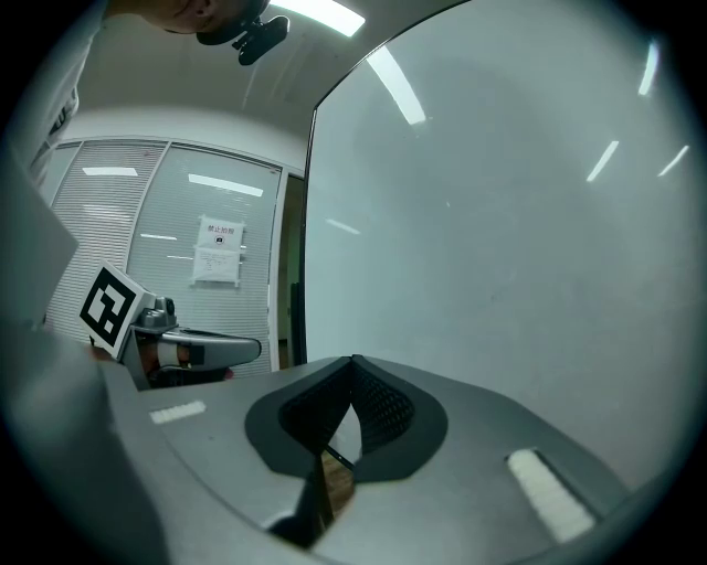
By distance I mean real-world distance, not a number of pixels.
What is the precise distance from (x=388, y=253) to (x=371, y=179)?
0.353 feet

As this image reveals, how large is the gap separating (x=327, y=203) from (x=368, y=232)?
4.68 inches

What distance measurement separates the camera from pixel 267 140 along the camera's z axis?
1297 millimetres

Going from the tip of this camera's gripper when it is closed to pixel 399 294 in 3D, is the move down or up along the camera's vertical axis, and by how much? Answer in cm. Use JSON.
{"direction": "up", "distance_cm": 3.8}

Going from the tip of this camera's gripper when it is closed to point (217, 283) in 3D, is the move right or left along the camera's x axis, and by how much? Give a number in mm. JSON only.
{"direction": "left", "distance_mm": 968}

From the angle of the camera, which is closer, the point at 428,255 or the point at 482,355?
the point at 482,355

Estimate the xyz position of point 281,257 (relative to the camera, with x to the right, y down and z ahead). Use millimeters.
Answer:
(-622, -184, 1350)

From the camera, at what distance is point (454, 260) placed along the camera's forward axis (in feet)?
0.42

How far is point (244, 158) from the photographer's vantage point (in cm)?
115.6

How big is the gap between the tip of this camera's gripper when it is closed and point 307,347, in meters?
0.21

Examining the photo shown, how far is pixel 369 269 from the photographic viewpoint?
0.20m

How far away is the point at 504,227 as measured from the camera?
10.1 cm

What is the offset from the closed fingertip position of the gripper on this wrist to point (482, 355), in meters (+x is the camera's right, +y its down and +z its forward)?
(0.109, 0.008, 0.000)

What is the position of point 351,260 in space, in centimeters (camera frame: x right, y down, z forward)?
(-0.3, -2.4, 21.9)

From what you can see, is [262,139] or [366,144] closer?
[366,144]

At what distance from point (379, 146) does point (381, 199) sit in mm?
88

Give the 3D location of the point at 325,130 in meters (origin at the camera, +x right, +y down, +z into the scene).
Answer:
(-0.067, -0.348, 0.311)

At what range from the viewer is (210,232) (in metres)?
0.98

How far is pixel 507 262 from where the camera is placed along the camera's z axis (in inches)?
3.90

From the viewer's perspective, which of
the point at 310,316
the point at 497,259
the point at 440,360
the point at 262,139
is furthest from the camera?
the point at 262,139

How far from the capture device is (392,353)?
16.6 centimetres

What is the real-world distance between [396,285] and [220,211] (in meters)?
1.48

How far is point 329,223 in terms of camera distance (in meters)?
0.26

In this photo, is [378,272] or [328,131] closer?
[378,272]

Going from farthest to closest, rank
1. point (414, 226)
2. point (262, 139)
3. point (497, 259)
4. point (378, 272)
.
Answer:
1. point (262, 139)
2. point (378, 272)
3. point (414, 226)
4. point (497, 259)

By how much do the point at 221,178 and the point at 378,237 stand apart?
1.61m

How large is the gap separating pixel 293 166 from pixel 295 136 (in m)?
0.48
